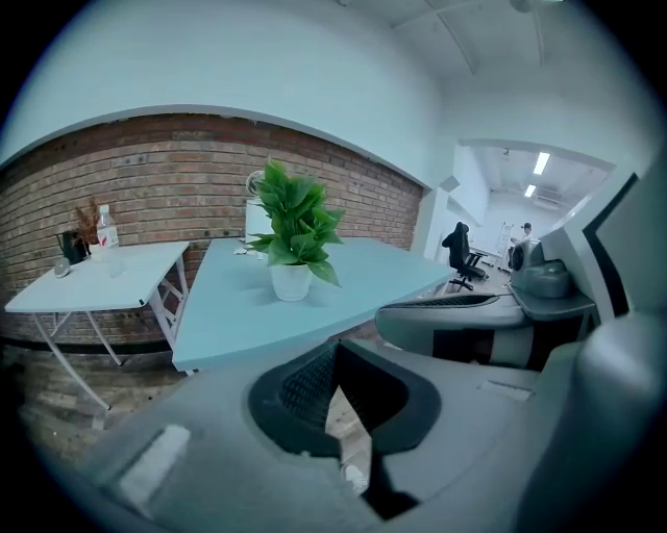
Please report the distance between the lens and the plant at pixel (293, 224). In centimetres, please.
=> 28.4 centimetres
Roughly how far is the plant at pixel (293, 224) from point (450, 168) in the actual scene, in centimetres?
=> 200.2 centimetres
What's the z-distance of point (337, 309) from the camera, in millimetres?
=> 333 millimetres
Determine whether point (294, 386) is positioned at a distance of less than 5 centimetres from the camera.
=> no
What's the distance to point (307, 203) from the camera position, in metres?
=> 0.277 metres
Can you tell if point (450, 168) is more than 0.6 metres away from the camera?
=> yes
